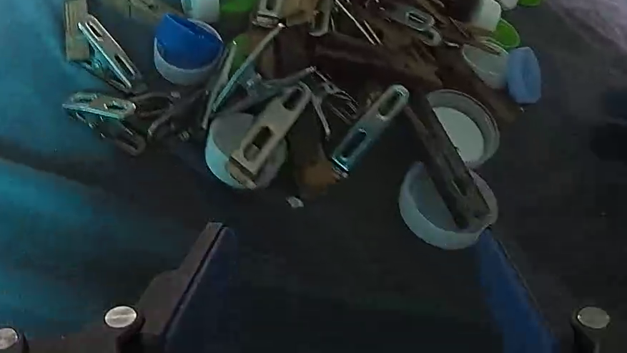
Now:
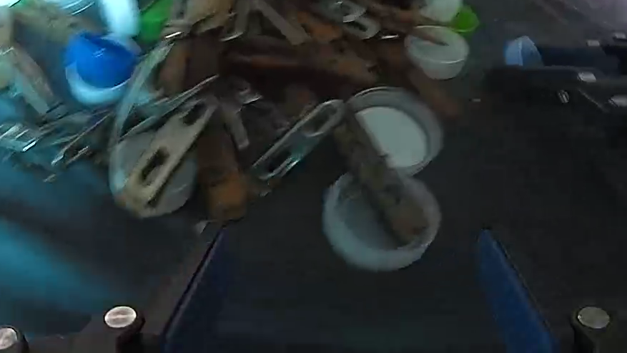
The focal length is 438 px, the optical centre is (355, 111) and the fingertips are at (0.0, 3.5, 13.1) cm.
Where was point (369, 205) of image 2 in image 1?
[438, 192]
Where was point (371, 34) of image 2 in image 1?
[436, 41]
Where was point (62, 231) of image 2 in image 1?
[149, 200]
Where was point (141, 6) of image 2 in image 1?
out of view
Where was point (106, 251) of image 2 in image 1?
[199, 220]
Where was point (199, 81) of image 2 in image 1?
[297, 70]
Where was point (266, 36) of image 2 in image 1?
[345, 35]
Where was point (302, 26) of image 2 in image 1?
[374, 30]
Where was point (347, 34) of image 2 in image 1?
[416, 40]
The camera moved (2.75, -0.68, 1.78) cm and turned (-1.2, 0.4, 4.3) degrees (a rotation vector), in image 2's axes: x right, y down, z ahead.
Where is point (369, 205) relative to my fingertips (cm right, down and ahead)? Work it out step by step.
Same point in image 1: (438, 192)
Lens distortion: small
Without the rotation = (438, 192) rotated by (1.2, -0.4, -4.3) degrees = (440, 176)
Shift in x = 440 - 369 = 71 px
Pixels from centre = 440 - 355 = 85 px
Depth = (focal length * move right - pixels from centre * move ahead) / shift = (438 * 2.75 - 85 * 1.78) / 71 = (1204.5 - 151.3) / 71 = 1053.2 / 71 = 14.8 cm
Right of the camera = (x - centre x) * depth / focal length = (369 - 355) * 14.8 / 438 = 0.5 cm
Down from the camera = (y - centre y) * depth / focal length = (205 - 111) * 14.8 / 438 = 3.2 cm
Offset = (right, down, depth) - fingertips = (0.5, 3.2, 14.8) - (0.0, 3.5, 13.1) = (0.5, -0.3, 1.7) cm
If I closed now, would that point be between the fingertips? no
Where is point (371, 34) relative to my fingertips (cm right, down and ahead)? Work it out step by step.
Same point in image 1: (436, 41)
Lens distortion: small
Without the rotation = (436, 41) rotated by (1.2, -0.4, -4.3) degrees = (427, 26)
Shift in x = 427 - 371 = 56 px
Pixels from centre = 427 - 355 = 72 px
Depth = (focal length * move right - pixels from centre * move ahead) / shift = (438 * 2.75 - 72 * 1.78) / 56 = (1204.5 - 128.16) / 56 = 1076.34 / 56 = 19.2 cm
Right of the camera = (x - centre x) * depth / focal length = (371 - 355) * 19.2 / 438 = 0.7 cm
Down from the camera = (y - centre y) * depth / focal length = (34 - 111) * 19.2 / 438 = -3.4 cm
Offset = (right, down, depth) - fingertips = (0.7, -3.4, 19.2) - (0.0, 3.5, 13.1) = (0.7, -6.9, 6.1) cm
If I closed now, would that point be between the fingertips? no
